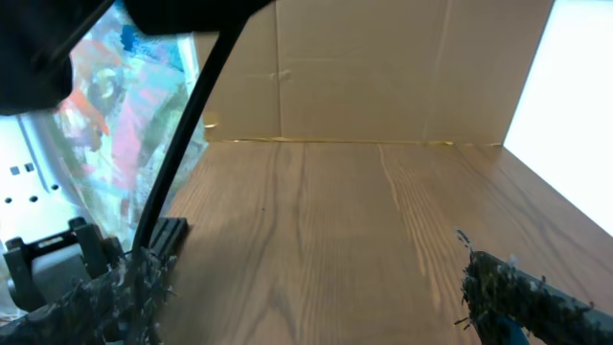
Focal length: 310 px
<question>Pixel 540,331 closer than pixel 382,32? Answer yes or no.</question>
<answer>Yes</answer>
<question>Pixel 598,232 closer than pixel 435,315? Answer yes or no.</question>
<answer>No</answer>
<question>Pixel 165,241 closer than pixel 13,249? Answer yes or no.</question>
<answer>No</answer>
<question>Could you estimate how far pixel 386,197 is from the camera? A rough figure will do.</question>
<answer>63 centimeters</answer>
